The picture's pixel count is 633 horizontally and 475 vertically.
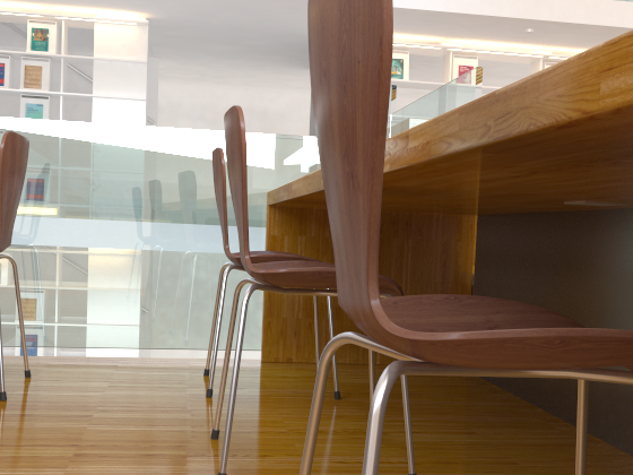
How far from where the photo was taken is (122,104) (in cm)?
925

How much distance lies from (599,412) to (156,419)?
3.53ft

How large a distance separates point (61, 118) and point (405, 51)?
3.24 metres

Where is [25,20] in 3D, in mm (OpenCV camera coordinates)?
(-2612, -1935, 9325)

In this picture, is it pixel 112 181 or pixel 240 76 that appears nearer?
pixel 112 181

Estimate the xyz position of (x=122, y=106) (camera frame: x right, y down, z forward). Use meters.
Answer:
(-1.74, -1.17, 9.24)

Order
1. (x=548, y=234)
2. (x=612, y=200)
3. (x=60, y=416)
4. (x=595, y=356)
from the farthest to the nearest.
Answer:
1. (x=548, y=234)
2. (x=60, y=416)
3. (x=612, y=200)
4. (x=595, y=356)

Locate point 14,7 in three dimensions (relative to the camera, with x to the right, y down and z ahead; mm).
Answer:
(-2666, -2021, 9175)

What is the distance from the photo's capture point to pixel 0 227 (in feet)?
8.87

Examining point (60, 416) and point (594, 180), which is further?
point (60, 416)

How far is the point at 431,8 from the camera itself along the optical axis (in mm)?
8365

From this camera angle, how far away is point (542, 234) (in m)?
2.86

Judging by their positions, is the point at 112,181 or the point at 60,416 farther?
the point at 112,181

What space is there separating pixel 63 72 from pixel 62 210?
241 inches

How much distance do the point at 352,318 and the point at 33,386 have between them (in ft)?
6.88

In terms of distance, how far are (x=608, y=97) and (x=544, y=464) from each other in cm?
154

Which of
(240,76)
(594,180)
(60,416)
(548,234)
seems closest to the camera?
(594,180)

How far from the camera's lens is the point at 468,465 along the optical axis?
2.04 meters

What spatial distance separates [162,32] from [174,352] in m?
4.96

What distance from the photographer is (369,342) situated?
1000 millimetres

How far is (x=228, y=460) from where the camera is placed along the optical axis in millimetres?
2006

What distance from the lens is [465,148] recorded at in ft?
3.39

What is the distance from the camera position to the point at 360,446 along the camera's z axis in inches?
86.4
